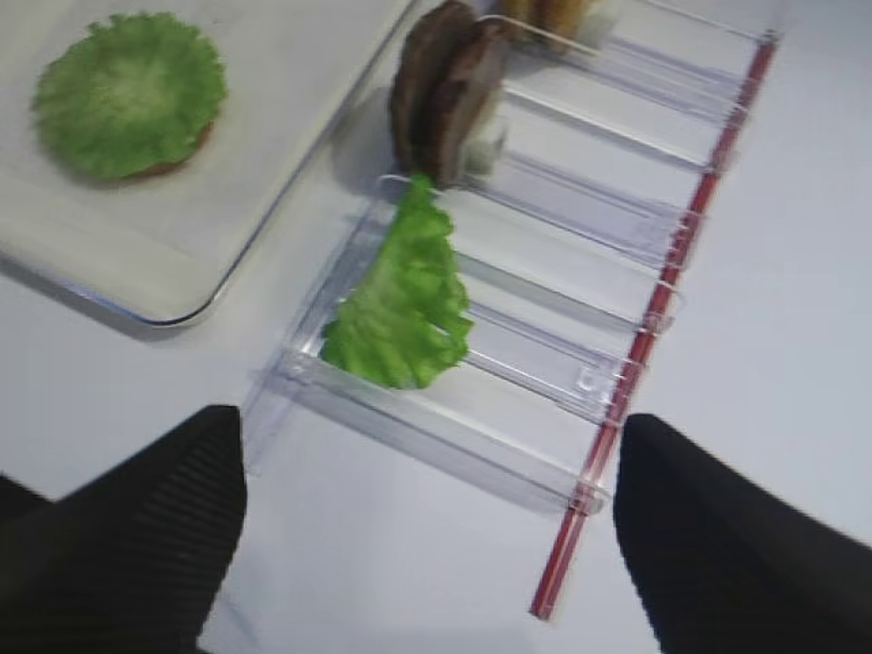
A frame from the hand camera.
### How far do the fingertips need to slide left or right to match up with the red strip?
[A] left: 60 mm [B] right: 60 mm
[B]

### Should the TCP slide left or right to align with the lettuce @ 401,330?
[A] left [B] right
[A]

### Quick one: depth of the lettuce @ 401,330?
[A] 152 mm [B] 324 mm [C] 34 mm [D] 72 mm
[B]

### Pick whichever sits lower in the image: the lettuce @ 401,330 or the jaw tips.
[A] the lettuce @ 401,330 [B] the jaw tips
[B]

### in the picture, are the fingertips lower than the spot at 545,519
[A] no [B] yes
[A]

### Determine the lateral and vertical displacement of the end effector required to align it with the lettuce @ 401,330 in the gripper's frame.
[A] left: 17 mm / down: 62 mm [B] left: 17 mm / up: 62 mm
[A]

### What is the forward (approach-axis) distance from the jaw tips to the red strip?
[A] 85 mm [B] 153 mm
[B]

